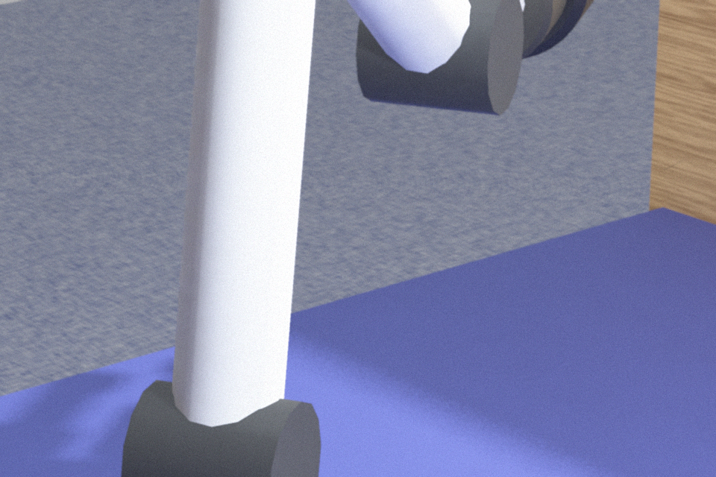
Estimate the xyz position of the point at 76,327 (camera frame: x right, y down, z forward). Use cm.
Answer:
(-44.4, 14.1, 398.5)

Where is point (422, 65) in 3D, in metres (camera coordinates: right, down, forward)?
(0.027, -0.073, 1.063)

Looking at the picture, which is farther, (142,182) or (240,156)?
(142,182)

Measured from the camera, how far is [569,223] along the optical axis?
4.497 metres

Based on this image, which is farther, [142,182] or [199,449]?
[142,182]

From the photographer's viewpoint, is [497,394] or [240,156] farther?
[497,394]

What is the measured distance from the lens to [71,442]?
4.192ft

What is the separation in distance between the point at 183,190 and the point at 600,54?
4.370 ft

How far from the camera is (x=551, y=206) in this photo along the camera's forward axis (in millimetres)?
4592

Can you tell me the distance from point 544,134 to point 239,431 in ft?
13.545

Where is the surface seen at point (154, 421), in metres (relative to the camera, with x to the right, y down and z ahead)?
(-0.075, 0.068, 0.932)

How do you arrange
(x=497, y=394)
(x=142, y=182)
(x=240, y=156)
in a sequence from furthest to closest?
(x=142, y=182) → (x=497, y=394) → (x=240, y=156)

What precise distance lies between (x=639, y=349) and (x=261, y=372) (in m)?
0.518

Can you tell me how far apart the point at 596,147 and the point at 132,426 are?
4.054 metres

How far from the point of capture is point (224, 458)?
92.0cm

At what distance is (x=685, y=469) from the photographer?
1254 millimetres

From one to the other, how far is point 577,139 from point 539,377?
364.8 centimetres

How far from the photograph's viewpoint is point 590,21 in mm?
5893

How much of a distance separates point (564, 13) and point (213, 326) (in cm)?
33.5

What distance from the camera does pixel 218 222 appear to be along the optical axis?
0.917m

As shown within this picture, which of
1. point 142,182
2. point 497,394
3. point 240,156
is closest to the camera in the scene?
point 240,156

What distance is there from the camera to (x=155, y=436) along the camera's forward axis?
93.0 cm

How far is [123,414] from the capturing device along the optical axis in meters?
1.312
